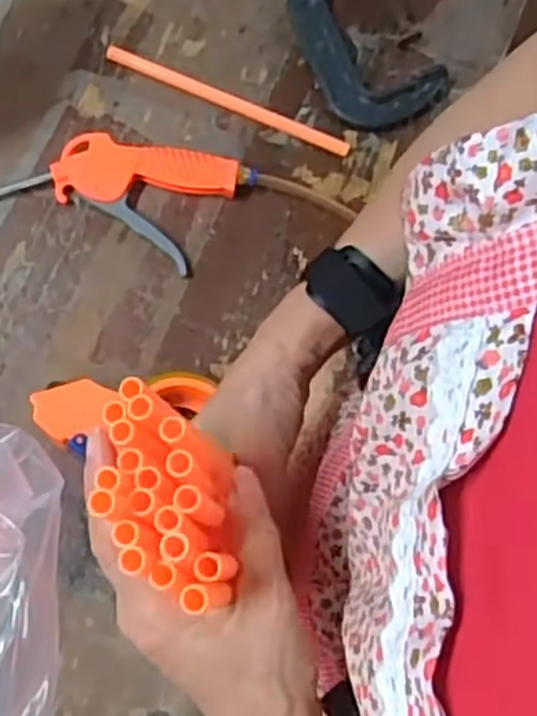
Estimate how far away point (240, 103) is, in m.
0.64
